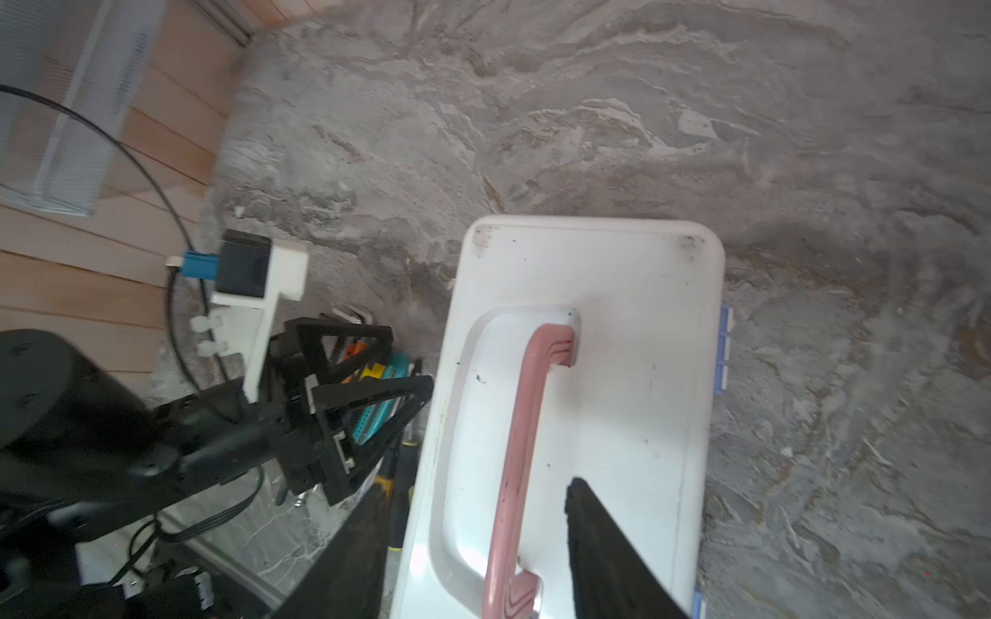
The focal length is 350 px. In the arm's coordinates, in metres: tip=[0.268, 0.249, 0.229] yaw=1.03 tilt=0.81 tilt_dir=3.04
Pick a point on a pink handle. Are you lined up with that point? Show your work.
Pink handle: pixel (552, 342)
Where the gripper would land, going straight down: (518, 468)
Error right in the picture ≈ 0.014 m
Error up in the picture ≈ 0.049 m
Picture right, in the arm's axes = (cos(yaw), sin(yaw)) = (cos(1.03), sin(1.03)) = (0.515, 0.857)
Picture up, in the arm's axes = (-sin(yaw), cos(yaw)) = (-0.857, 0.515)
Move = error right * picture right + error up * picture up = 0.014 * (0.515, 0.857) + 0.049 * (-0.857, 0.515) = (-0.035, 0.037) m
Target = tip + move = (0.268, 0.249) + (-0.035, 0.037) = (0.233, 0.286) m
Length of the move = sqrt((-0.035)^2 + 0.037^2) = 0.051 m
Lined up (within 0.02 m)? 0.051 >= 0.02, so no
